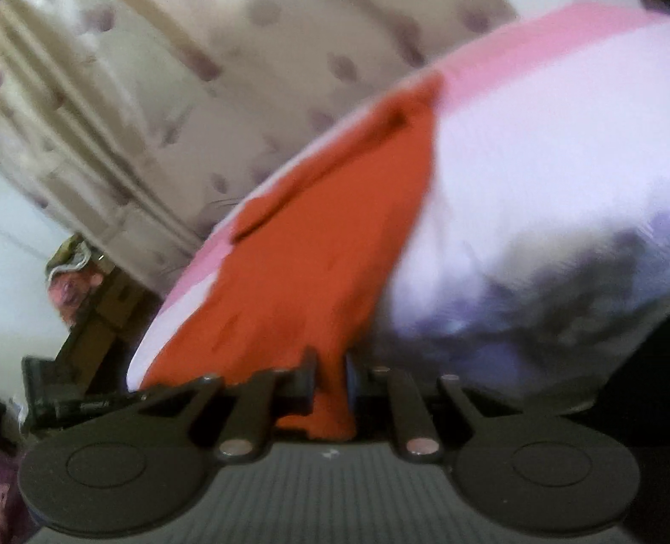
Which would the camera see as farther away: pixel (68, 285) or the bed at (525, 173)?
pixel (68, 285)
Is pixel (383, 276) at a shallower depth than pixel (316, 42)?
Yes.
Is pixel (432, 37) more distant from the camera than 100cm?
No.
